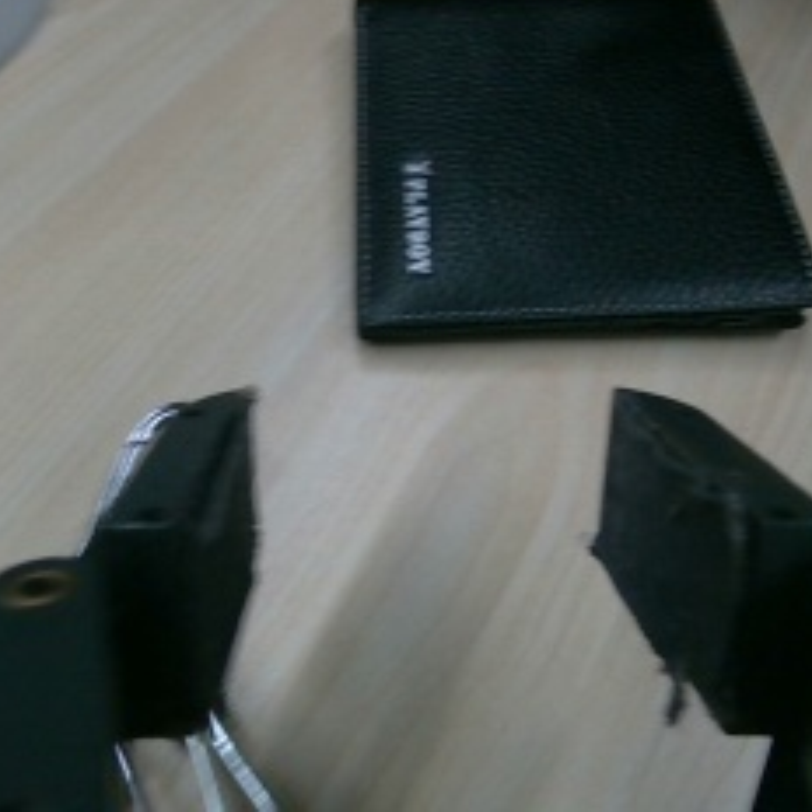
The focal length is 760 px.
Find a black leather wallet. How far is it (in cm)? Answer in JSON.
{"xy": [575, 204], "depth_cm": 17.4}
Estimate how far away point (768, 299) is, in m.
0.161
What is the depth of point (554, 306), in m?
0.160
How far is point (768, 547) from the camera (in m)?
0.069
